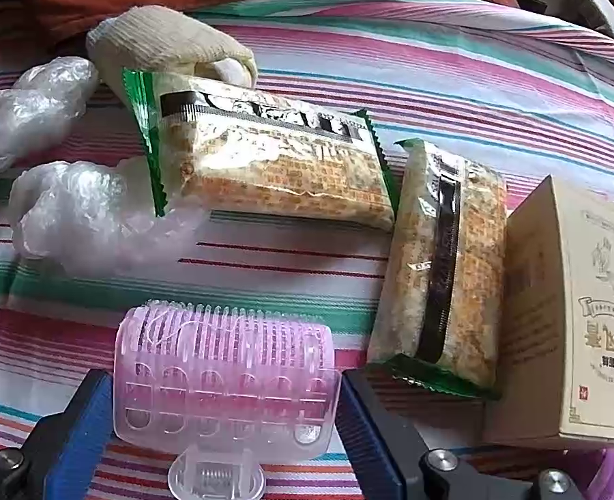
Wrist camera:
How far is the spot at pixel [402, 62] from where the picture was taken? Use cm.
Looks like 22.4 cm.
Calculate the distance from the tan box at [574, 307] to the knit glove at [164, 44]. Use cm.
It comes to 18.1 cm.
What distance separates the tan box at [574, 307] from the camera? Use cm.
Its depth is about 12.0 cm.
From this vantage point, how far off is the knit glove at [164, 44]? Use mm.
It's 149 mm away.
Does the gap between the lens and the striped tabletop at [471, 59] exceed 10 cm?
Yes.
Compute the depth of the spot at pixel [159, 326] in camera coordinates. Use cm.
About 11.4 cm from the camera.
